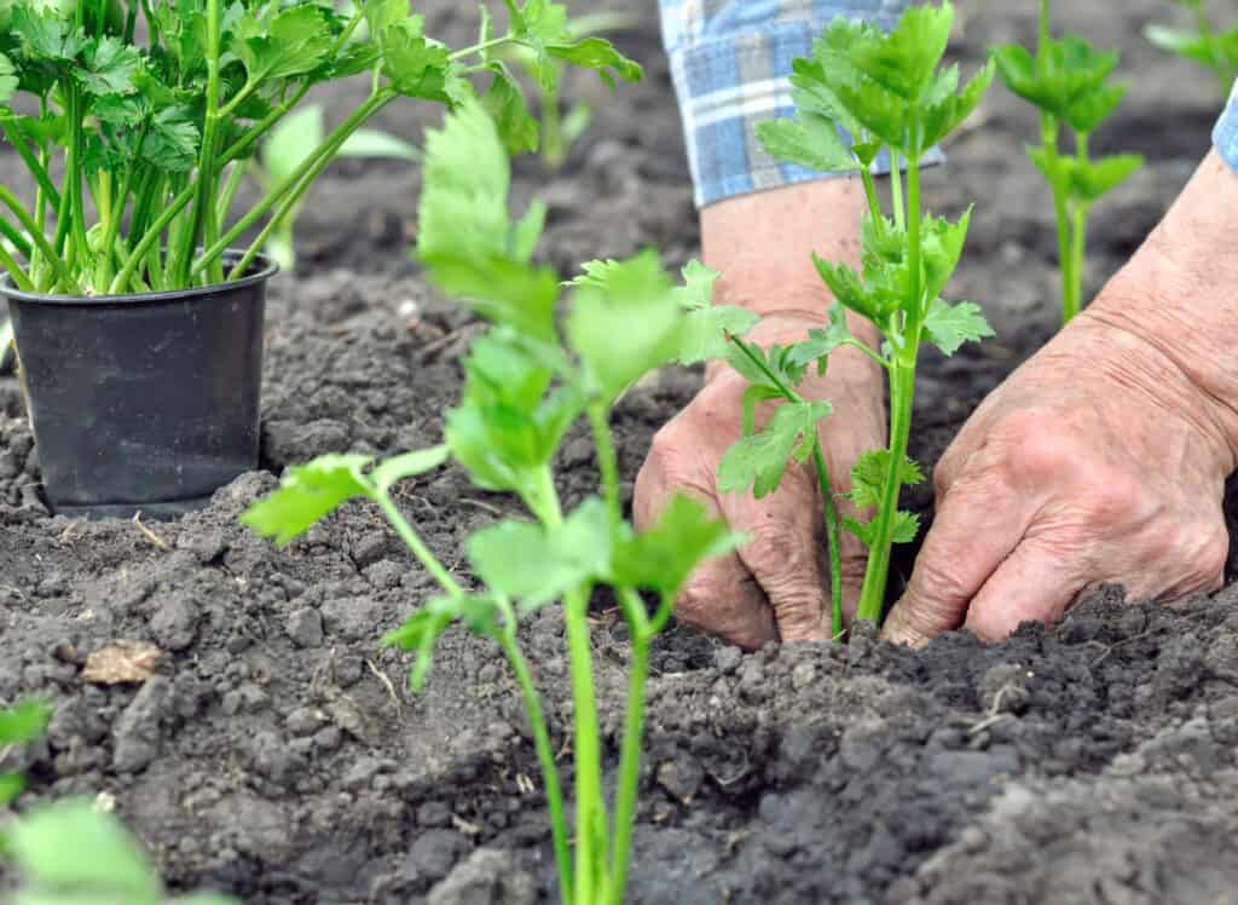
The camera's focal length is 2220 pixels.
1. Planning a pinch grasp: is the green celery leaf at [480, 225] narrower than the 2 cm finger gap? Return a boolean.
False
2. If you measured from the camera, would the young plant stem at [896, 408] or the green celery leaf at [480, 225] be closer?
The green celery leaf.
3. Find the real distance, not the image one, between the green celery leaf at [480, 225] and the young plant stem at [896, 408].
184 mm.
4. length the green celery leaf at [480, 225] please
57 mm.
